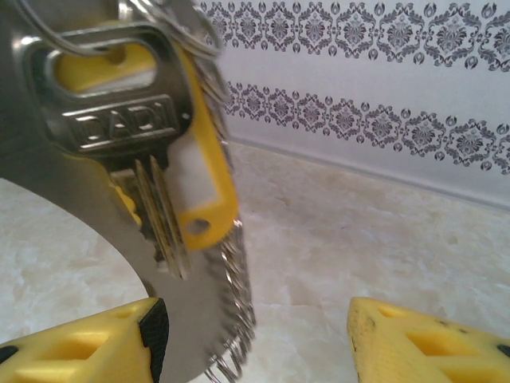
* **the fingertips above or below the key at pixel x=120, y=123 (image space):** below
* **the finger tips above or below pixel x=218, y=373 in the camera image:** above
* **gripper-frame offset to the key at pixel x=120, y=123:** left: 3.1 cm; up: 5.6 cm; forward: 0.1 cm
